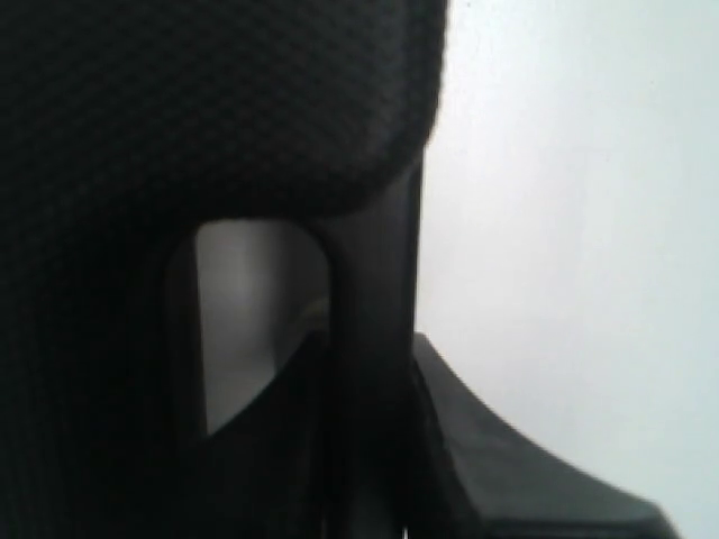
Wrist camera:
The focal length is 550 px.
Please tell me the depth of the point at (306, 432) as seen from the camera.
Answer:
7.5 cm
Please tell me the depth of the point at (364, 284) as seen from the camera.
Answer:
8.0 cm
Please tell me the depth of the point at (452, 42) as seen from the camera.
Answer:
11.8 cm
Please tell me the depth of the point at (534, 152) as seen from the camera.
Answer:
12.8 cm
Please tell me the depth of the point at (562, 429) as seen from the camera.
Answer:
15.2 cm
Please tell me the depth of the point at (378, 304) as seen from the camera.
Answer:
8.1 cm
